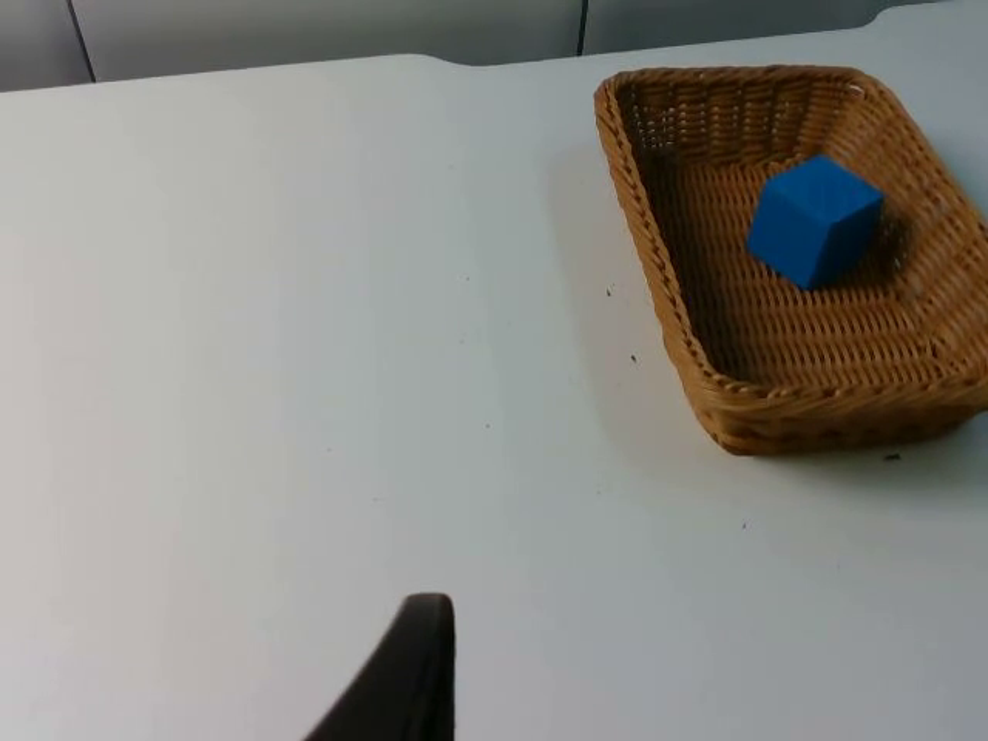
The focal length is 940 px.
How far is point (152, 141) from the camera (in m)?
0.657
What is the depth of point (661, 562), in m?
0.451
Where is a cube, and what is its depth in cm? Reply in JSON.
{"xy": [812, 221], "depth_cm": 52.6}
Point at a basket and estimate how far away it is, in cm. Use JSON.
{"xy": [661, 278], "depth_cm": 48.6}
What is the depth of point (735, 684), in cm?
41.3
